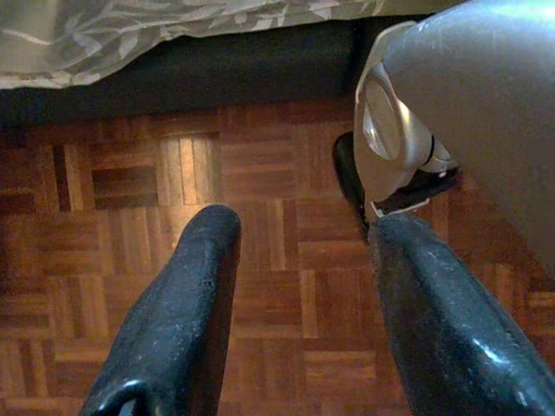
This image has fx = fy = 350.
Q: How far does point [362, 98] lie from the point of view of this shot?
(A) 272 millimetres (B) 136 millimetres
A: A
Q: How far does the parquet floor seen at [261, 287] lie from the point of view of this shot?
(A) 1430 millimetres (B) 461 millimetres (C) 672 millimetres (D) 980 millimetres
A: C
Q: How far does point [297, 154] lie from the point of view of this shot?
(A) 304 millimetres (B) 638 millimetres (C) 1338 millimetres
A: B
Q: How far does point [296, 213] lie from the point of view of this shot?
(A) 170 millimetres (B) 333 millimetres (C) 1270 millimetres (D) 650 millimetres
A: D
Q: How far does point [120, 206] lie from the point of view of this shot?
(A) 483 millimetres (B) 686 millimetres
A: B
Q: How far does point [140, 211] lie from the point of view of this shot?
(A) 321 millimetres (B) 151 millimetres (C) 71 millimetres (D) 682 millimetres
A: D
